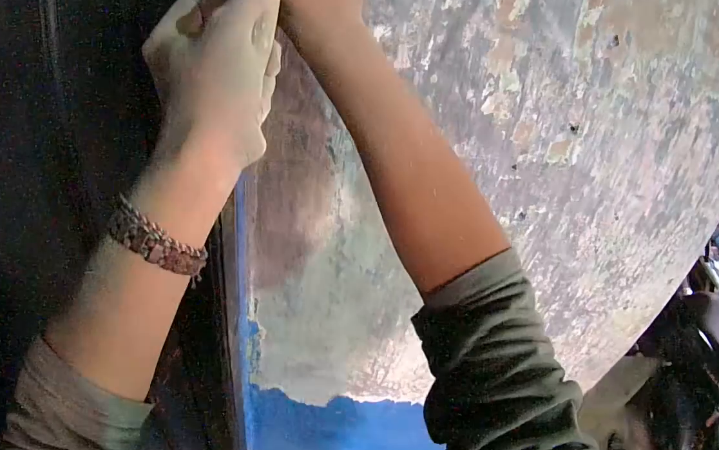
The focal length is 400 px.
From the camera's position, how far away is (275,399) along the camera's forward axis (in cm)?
69.2

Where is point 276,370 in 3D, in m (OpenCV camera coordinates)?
(-0.132, 0.244, 0.623)

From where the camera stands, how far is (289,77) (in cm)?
33.9

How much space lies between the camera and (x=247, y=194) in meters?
0.417

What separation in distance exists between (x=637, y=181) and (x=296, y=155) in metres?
0.370

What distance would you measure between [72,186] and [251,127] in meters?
0.106

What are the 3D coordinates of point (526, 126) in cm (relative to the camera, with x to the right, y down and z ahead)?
(15.9, -8.9, 34.0)

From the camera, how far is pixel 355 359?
576mm

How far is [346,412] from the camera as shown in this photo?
68.5 cm

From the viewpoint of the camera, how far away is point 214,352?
49.6 cm

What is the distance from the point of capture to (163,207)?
0.164 metres

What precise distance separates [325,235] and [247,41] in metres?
0.287

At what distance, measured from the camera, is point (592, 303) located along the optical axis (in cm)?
45.8

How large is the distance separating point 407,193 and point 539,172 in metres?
0.189

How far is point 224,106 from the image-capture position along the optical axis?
0.169 meters

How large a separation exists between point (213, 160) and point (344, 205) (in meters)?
0.248

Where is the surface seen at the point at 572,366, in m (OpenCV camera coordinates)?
(0.344, 0.219, 0.534)

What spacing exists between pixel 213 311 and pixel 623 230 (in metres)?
0.497
